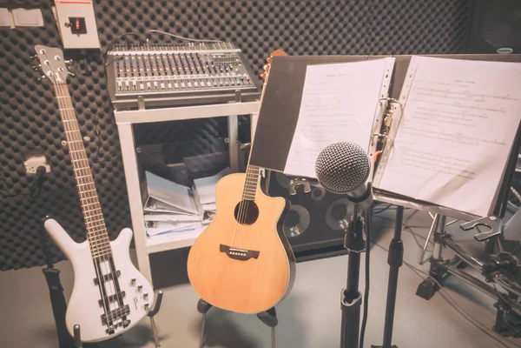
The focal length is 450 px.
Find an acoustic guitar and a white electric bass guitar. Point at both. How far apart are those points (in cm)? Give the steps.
Acoustic guitar: pixel (243, 247), depth: about 150.2 cm
White electric bass guitar: pixel (95, 257), depth: about 148.2 cm
Difference across the image: about 48.5 cm
Depth difference = 150.2 - 148.2 = 2.0 cm
Total distance = sqrt(difference across the image^2 + depth difference^2) = sqrt(48.5^2 + 2.0^2) = 48.5 cm
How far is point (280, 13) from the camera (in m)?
2.041
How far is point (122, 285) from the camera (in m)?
1.500
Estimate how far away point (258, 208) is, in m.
1.542
